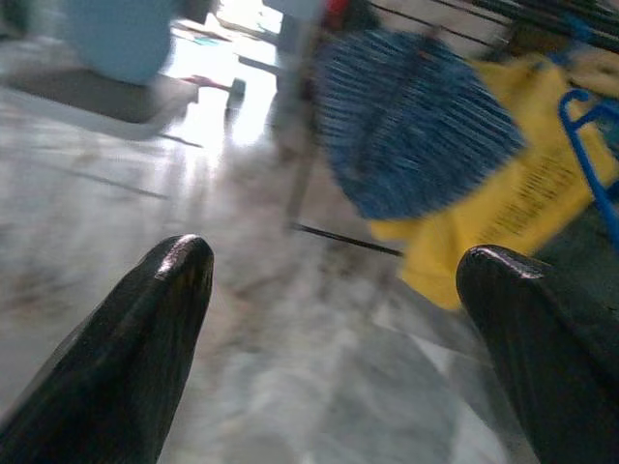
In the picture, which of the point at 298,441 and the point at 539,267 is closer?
the point at 539,267

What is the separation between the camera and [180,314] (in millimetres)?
77

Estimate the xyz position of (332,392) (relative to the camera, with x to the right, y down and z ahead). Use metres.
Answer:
(0.043, 0.368, 0.900)

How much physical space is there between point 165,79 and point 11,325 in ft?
2.207

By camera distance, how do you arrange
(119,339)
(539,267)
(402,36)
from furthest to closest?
(402,36), (539,267), (119,339)

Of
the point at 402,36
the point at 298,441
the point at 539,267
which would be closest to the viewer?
the point at 539,267

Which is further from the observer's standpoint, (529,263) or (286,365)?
(286,365)

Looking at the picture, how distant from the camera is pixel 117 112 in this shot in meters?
0.867

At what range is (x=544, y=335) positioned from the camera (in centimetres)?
7.0

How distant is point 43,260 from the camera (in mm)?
935

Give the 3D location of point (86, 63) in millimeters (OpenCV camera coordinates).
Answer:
(-559, -416, 963)

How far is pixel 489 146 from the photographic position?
2.216 ft

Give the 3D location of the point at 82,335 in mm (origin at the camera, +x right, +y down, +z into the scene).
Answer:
(-36, 16, 62)

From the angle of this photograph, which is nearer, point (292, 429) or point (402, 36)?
point (402, 36)

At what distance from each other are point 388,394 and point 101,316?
96.5cm

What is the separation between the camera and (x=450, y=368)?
1.033 metres

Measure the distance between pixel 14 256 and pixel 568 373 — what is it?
1.138 m

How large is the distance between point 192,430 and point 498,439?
69.8 centimetres

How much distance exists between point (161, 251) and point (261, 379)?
86.5 cm

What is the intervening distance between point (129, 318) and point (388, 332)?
1.055 metres

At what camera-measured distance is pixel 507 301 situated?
81mm

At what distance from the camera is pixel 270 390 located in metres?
0.869

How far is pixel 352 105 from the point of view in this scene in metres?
0.790
